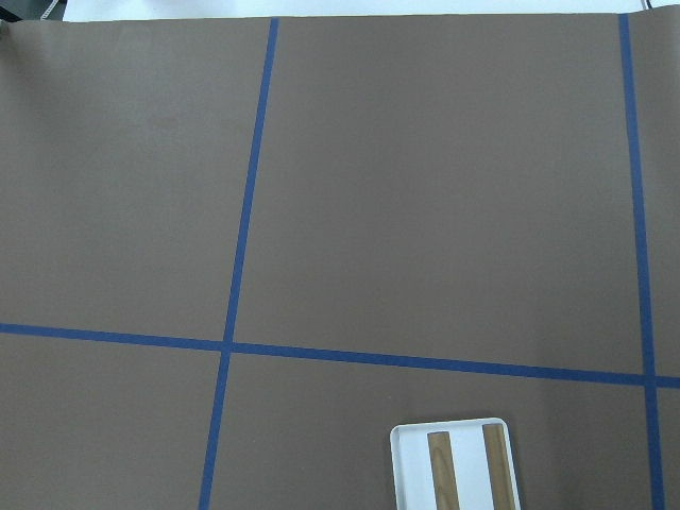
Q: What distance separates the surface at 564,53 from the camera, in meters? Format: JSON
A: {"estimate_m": 0.540}
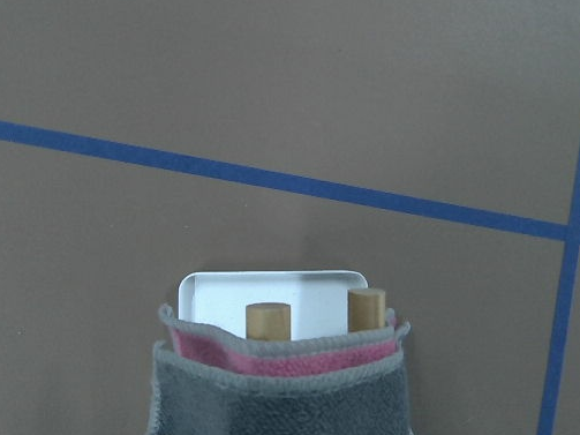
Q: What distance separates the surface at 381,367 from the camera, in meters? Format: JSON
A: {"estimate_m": 0.191}
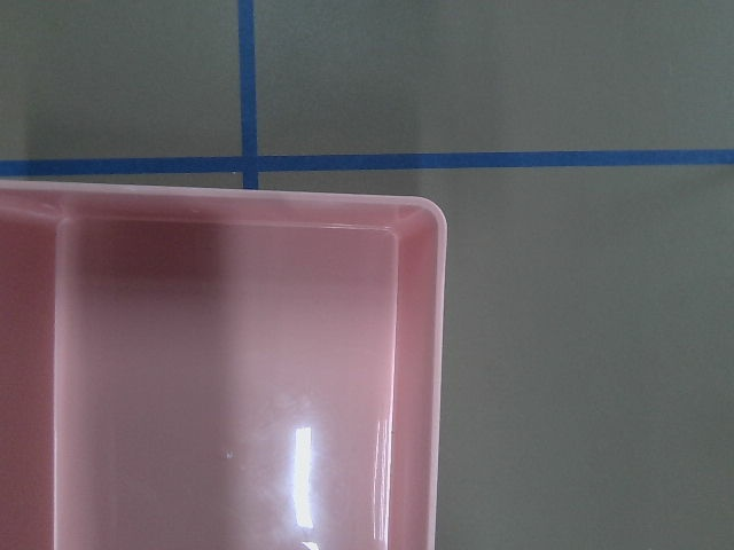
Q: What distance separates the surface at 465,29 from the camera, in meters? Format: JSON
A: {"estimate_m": 0.355}
